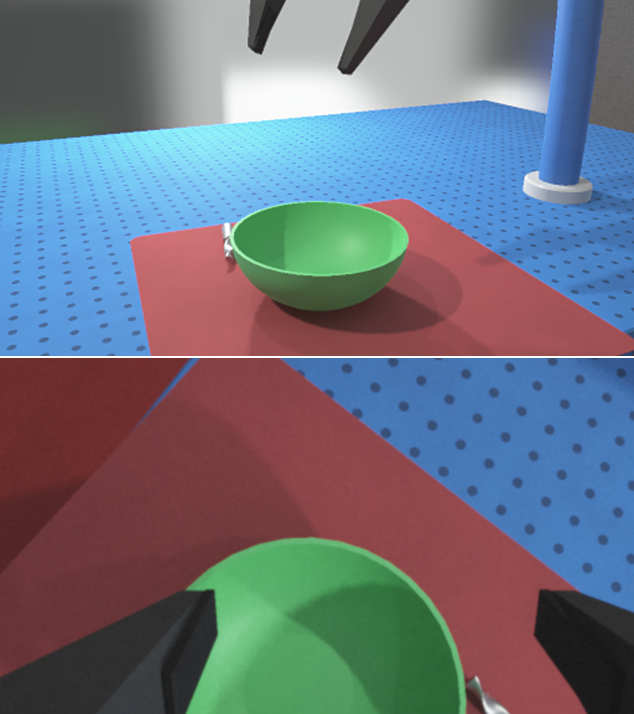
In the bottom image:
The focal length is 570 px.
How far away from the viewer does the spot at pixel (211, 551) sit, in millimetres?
Roughly 345 millimetres.
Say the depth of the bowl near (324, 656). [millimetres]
Roughly 337 millimetres.
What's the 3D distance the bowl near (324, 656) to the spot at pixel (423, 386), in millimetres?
Roughly 189 millimetres.
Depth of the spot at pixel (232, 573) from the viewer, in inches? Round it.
Roughly 12 inches.
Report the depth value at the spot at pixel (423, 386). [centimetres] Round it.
Roughly 38 centimetres.
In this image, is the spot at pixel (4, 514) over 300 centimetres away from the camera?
No.
